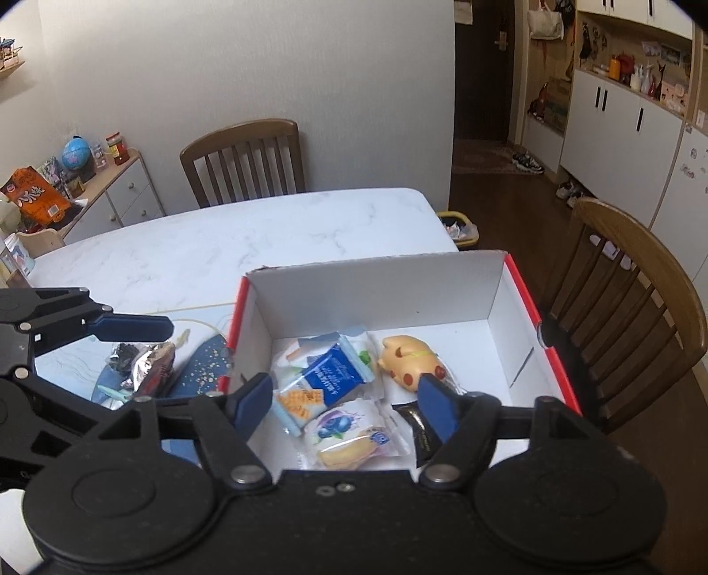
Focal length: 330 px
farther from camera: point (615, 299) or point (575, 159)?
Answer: point (575, 159)
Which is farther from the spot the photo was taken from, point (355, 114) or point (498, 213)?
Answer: point (498, 213)
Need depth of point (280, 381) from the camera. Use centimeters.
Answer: approximately 32.2 cm
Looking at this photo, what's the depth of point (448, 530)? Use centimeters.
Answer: approximately 4.2 cm
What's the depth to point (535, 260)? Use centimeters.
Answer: approximately 155.8 cm
